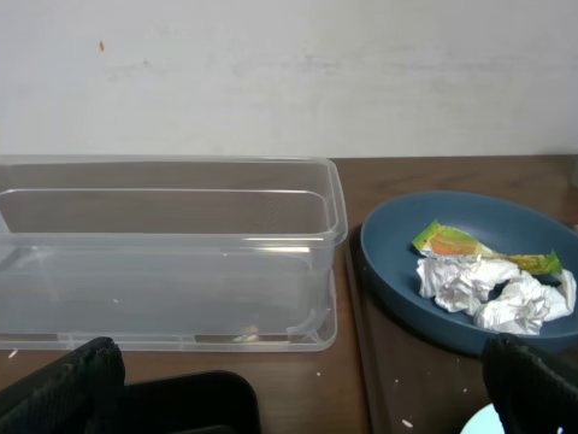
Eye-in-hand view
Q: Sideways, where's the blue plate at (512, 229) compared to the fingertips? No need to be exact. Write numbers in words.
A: right twenty-one centimetres
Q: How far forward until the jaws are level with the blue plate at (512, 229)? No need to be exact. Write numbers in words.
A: twenty-eight centimetres
